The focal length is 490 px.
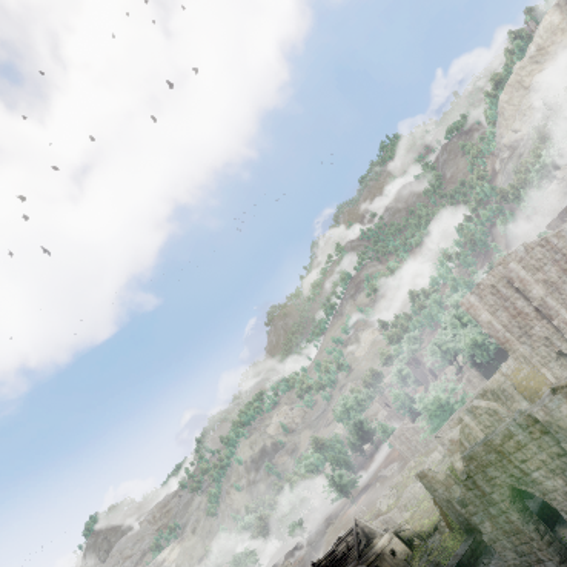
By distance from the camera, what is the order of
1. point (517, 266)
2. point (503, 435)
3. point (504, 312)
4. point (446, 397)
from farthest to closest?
point (446, 397)
point (504, 312)
point (517, 266)
point (503, 435)

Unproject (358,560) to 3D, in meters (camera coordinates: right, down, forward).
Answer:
(8.05, 28.89, 48.29)

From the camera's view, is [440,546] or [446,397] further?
[446,397]

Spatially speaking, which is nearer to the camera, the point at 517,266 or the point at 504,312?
the point at 517,266

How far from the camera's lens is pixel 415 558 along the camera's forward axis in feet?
140

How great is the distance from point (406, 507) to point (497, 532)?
50345 millimetres

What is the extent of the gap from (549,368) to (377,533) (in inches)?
1050

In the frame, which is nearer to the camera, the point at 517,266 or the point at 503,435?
the point at 503,435

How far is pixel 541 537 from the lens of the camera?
56.8ft

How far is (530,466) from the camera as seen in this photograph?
16445 mm

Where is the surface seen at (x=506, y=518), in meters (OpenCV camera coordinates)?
(9.14, 9.63, 18.20)

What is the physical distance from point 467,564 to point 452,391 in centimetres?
4568

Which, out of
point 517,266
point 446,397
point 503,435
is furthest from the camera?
point 446,397

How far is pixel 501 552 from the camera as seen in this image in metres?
19.0

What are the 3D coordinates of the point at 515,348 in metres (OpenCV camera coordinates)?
(18.88, 5.27, 36.99)

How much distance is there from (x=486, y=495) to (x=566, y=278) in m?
20.3

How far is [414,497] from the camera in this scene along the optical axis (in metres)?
65.0

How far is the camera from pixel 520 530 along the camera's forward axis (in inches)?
704

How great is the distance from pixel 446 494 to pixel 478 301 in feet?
56.3

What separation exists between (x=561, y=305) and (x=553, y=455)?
21283mm

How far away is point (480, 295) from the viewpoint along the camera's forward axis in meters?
38.1

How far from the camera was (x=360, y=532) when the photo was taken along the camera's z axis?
175ft

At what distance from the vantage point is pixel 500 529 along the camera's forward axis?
61.2 ft
